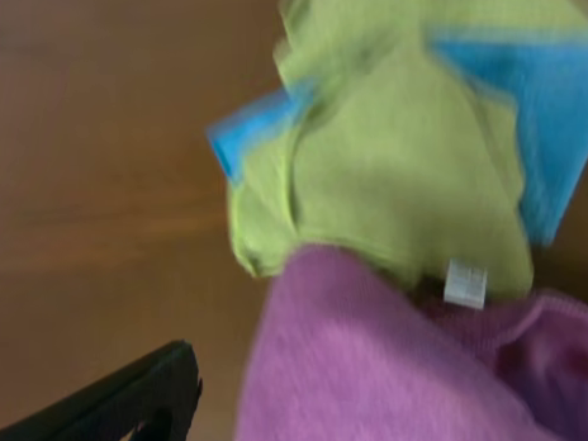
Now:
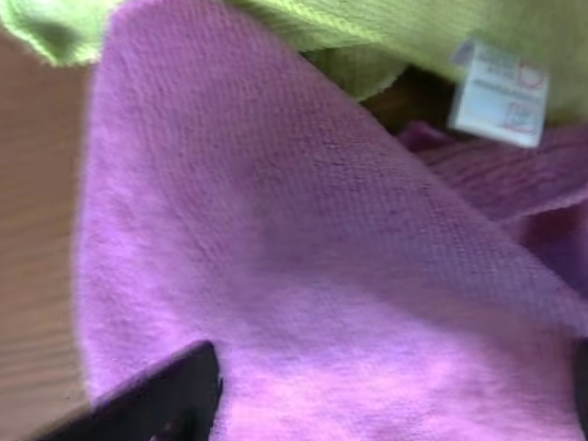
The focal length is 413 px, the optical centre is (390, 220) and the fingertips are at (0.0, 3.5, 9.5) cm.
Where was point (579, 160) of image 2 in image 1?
[512, 317]
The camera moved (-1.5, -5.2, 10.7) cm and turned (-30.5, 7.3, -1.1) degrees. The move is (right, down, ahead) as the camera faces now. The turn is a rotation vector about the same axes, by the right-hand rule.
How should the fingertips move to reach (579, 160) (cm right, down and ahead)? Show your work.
Same point in image 1: (512, 317)
Lens distortion: small
With the camera's turn undone = (512, 317) rotated by (30.5, -7.3, 1.1) degrees = (457, 93)
Shift in x = 457 − 579 = -122 px
Pixels from centre = 457 − 390 = 67 px
Depth = (focal length × move right − pixels from centre × move ahead) ÷ shift = (413 × (-1.5) − 67 × 10.7) ÷ (-122) = (-619.5 − 716.9) ÷ (-122) = -1336.4 ÷ (-122) = 11.0 cm
Right of the camera = (x − centre x) × depth ÷ focal length = (579 − 390) × 11.0 ÷ 413 = 5.0 cm
Down from the camera = (y − centre y) × depth ÷ focal length = (160 − 220) × 11.0 ÷ 413 = -1.6 cm
Offset = (right, down, depth) − fingertips = (5.0, -1.6, 11.0) − (0.0, 3.5, 9.5) = (5.0, -5.1, 1.5) cm
Would the fingertips close on that exact spot? no
